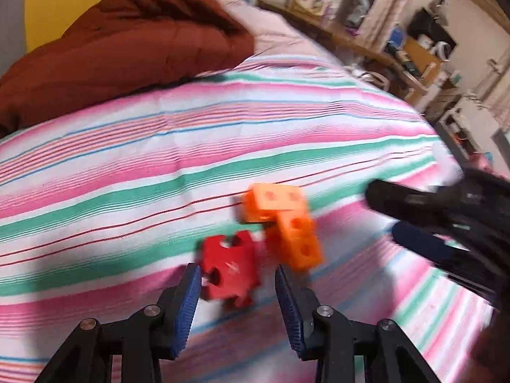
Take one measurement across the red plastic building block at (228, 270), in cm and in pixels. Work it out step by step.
Physical size ≈ 4.5 cm
Opposite edges: (224, 235), (233, 306)
Size in the image = √((233 − 224)² + (306 − 235)²) = 72 px
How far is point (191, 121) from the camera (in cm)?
18.3
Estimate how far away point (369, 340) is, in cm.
6.0
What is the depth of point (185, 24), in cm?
17.8
